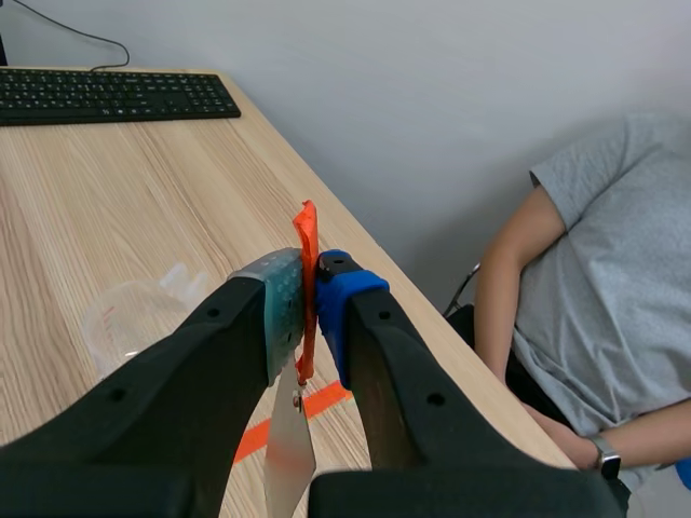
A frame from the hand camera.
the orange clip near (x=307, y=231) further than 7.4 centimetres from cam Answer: yes
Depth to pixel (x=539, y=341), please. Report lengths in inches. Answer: I'd say 28.7 inches.
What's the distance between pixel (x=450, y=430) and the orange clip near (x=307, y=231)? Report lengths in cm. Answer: Looks like 7.4 centimetres.
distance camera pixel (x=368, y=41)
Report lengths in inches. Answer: It's roughly 29.6 inches from the lens.
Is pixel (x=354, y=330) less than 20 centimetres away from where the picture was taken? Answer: yes
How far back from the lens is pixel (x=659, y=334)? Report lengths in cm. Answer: It's roughly 66.5 centimetres from the lens.
